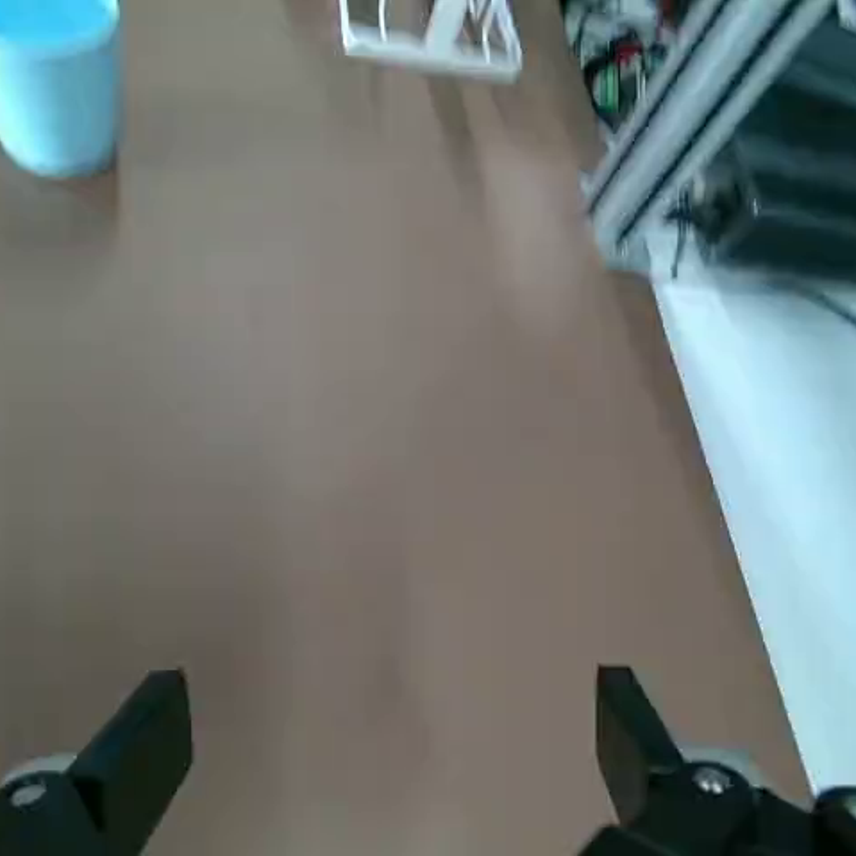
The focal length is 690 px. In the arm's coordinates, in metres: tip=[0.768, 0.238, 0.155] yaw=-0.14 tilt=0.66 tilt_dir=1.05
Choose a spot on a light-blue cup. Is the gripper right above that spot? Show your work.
Light-blue cup: pixel (38, 59)
Spot straight below the gripper: (316, 730)
Gap right in the image: about -0.152 m
Gap up in the image: about 0.264 m
Image right, in the arm's axes = (cos(yaw), sin(yaw)) = (cos(-0.14), sin(-0.14)) = (0.990, -0.140)
Image up, in the arm's axes = (-sin(yaw), cos(yaw)) = (0.140, 0.990)
Move = gap right * image right + gap up * image up = -0.152 * (0.990, -0.140) + 0.264 * (0.140, 0.990) = (-0.114, 0.283) m
New position = tip + move = (0.768, 0.238) + (-0.114, 0.283) = (0.654, 0.521) m
Length of the move = sqrt((-0.114)^2 + 0.283^2) = 0.305 m
Lined up (within 0.02 m)? 0.305 >= 0.02, so no
